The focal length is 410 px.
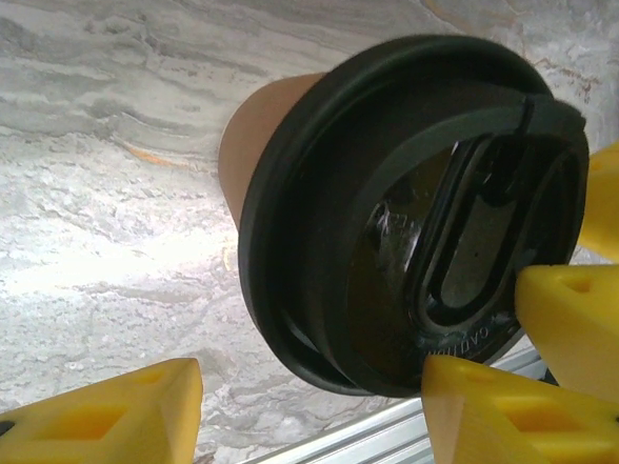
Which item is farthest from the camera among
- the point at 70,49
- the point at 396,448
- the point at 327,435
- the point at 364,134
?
the point at 396,448

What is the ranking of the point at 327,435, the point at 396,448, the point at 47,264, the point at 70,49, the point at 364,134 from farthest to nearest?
the point at 396,448 > the point at 327,435 > the point at 47,264 > the point at 70,49 > the point at 364,134

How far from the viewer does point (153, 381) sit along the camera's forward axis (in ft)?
0.257

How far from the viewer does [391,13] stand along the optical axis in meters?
0.169

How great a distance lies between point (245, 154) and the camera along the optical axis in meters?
0.126

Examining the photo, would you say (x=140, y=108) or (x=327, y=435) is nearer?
(x=140, y=108)

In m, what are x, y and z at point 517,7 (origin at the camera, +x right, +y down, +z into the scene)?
(0.099, -0.107, 0.194)

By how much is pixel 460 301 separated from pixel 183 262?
118mm

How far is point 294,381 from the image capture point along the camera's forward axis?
0.227m

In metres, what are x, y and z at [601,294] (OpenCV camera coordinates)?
(0.059, 0.012, 0.083)

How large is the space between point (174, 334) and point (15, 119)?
0.342 feet

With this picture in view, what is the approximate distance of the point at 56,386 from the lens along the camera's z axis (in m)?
0.171

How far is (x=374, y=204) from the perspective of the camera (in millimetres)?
71

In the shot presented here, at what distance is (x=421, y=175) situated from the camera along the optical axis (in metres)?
0.076

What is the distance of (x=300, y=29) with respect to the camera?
0.515 ft

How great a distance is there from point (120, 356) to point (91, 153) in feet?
0.292

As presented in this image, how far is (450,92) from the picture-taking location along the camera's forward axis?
0.248 feet

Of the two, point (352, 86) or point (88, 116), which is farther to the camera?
point (88, 116)

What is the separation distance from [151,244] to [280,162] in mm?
108

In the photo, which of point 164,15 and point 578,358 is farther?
point 164,15

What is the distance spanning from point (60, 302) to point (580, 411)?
167mm

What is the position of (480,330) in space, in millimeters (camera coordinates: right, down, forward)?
(41, 24, 100)

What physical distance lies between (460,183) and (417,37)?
3.1 cm
